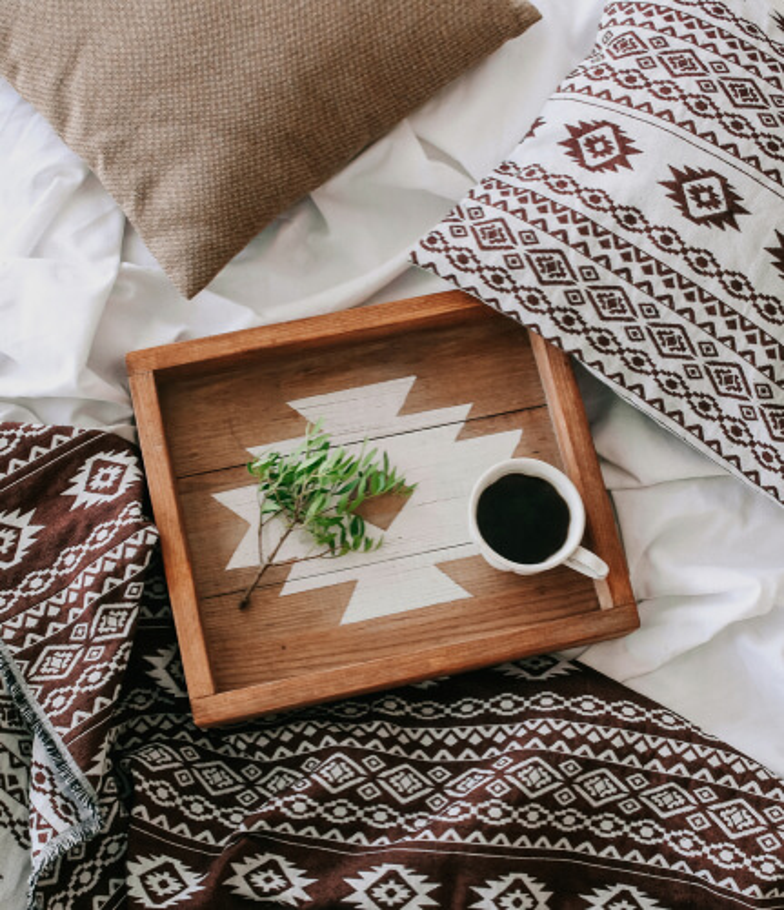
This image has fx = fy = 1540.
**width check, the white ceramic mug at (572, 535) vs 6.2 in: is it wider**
No

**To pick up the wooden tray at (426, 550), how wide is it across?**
13.3 in

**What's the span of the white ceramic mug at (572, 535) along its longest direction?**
4.6 in

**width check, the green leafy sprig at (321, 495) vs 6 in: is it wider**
No

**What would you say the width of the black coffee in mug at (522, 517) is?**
2.8 in

